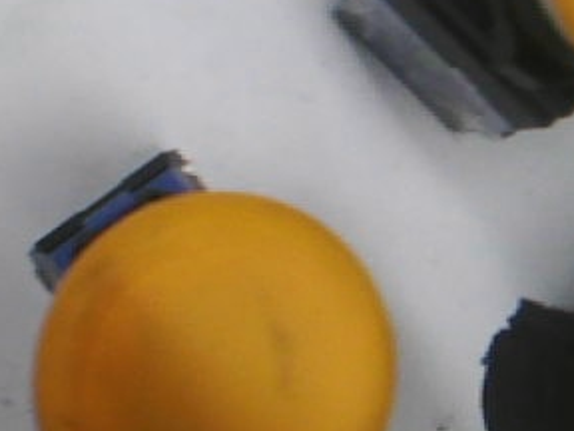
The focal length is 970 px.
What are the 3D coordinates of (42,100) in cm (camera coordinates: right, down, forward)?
(-4.2, -2.0, 16.5)

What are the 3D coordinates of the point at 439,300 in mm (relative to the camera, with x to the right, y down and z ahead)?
(27, 15, 185)

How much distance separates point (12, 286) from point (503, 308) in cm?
8.9

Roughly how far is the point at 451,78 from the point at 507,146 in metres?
0.030

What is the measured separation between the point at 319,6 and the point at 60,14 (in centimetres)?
4.6

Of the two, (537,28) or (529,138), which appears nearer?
(537,28)

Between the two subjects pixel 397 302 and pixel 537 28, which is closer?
pixel 537 28

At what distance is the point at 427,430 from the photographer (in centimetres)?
18.6

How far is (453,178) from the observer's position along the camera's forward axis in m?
0.184

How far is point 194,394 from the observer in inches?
4.01

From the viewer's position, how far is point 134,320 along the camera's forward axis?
101mm

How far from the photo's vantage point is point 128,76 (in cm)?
16.8

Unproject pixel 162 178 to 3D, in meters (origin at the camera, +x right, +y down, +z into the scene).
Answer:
(-0.021, -0.006, 0.163)

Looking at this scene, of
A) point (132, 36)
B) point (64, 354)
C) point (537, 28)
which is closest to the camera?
point (64, 354)

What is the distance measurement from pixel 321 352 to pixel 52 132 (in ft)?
0.264

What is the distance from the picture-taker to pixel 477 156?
0.185 meters

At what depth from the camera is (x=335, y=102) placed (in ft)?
0.583

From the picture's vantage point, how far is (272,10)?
0.174 meters

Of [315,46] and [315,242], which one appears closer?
[315,242]

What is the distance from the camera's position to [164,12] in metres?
0.169

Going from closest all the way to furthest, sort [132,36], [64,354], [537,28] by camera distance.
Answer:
[64,354] < [537,28] < [132,36]

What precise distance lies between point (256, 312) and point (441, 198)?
0.087m

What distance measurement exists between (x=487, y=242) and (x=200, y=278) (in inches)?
3.76
